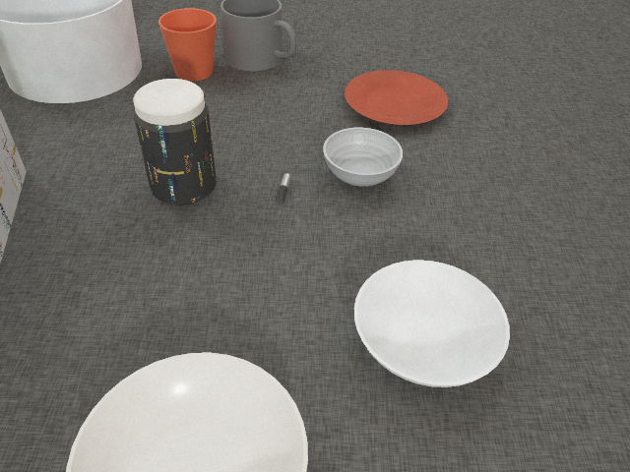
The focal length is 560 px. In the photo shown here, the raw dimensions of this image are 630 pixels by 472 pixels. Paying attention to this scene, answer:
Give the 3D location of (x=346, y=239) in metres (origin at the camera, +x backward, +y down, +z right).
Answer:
(-0.614, 0.004, 0.035)

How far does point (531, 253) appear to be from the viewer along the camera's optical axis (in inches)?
23.97

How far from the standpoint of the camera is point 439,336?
0.522 meters

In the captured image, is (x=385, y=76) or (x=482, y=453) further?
(x=385, y=76)

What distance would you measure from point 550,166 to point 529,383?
33.3cm

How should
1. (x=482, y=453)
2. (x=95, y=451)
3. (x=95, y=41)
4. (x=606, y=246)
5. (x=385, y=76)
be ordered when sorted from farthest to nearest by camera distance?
(x=385, y=76), (x=95, y=41), (x=606, y=246), (x=482, y=453), (x=95, y=451)

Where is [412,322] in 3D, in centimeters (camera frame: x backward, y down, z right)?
(-53.3, 8.2, 9.3)

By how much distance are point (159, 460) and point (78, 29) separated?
55.9 cm

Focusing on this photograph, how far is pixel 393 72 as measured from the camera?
85.2 cm

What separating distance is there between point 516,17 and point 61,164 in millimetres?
831

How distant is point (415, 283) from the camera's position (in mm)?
551

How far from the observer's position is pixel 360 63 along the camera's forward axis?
89.6cm

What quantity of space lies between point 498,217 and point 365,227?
15.6 cm

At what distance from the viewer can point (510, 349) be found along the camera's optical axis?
52.0 centimetres

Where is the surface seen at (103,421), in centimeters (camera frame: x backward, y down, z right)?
(-42.2, 13.9, -15.9)

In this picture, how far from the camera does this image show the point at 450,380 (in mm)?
478

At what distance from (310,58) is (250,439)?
0.641 metres

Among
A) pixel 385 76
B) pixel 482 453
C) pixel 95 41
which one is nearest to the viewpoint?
pixel 482 453

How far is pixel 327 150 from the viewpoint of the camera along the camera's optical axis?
26.82 inches

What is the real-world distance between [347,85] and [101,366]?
523 millimetres

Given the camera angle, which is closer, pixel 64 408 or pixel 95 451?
pixel 95 451

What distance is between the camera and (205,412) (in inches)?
18.00
